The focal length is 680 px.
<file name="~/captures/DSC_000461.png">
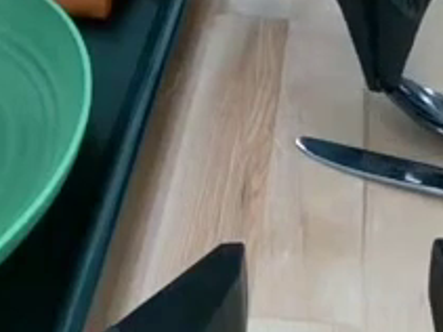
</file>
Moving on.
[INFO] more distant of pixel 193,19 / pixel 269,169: pixel 193,19
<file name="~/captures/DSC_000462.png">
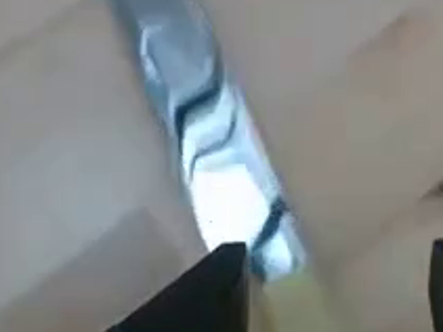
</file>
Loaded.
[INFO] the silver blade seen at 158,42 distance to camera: 14.4 cm
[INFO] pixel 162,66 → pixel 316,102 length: 3.3 cm
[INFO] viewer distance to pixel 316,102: 14.0 cm
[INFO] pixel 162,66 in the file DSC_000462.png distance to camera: 14.2 cm
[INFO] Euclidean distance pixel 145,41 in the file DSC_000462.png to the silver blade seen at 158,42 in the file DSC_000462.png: 0.3 cm
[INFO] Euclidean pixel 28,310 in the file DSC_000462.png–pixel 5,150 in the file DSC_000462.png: 3.2 cm
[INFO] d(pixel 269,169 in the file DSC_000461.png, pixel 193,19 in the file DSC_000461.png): 12.7 cm
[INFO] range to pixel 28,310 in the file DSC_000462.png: 13.3 cm
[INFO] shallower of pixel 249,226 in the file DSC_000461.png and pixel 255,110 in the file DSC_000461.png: pixel 249,226 in the file DSC_000461.png
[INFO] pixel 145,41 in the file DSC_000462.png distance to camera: 14.4 cm
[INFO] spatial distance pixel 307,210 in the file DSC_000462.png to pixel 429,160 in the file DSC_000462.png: 2.7 cm
